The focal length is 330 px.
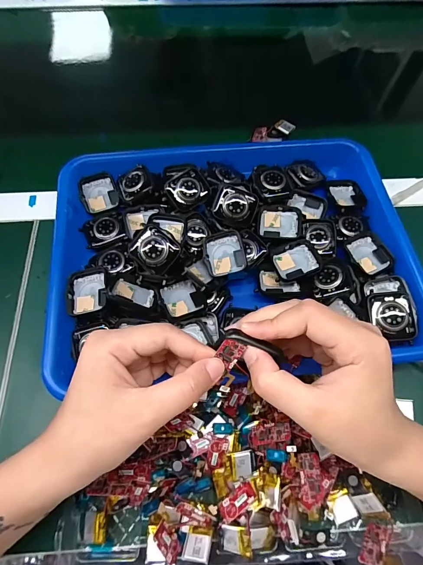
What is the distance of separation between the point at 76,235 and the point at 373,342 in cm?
26.7

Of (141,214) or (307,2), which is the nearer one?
(141,214)

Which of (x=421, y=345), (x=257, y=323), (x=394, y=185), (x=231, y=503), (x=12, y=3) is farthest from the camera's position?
(x=12, y=3)

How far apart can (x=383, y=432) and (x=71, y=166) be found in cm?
34.3

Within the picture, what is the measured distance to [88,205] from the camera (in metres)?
0.34

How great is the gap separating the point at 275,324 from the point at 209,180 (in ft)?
0.64

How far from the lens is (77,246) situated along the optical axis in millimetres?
311

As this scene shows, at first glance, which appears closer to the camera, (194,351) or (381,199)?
(194,351)

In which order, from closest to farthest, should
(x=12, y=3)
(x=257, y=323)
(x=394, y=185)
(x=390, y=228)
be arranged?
(x=257, y=323)
(x=390, y=228)
(x=394, y=185)
(x=12, y=3)

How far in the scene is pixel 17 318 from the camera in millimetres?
310

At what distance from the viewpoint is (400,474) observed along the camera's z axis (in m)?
0.20

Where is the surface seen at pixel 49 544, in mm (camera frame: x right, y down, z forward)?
(-116, 188, 236)

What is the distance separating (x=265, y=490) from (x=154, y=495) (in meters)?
0.08

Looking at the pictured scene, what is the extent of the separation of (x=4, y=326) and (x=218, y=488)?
23.4 centimetres

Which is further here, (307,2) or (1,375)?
(307,2)

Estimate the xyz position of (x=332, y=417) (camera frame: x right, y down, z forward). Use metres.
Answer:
(0.067, 0.075, 0.182)

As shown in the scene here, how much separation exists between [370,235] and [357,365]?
0.588 ft

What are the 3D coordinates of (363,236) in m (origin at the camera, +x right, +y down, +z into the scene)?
(0.147, -0.044, 0.319)

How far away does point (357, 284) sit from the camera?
0.988ft

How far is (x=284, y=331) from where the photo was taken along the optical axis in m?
0.19

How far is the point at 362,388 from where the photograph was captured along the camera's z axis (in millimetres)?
181

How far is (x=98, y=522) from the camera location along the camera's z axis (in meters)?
0.24

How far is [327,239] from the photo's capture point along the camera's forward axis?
315 mm
